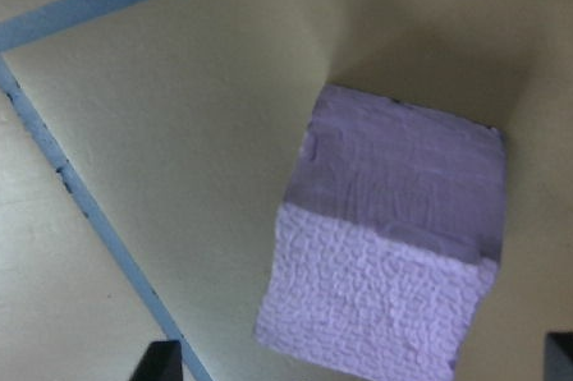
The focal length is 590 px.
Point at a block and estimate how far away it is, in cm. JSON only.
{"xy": [390, 251], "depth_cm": 13.8}
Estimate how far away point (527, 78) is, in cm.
17.2
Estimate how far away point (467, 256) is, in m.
0.137
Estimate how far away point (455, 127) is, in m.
0.179
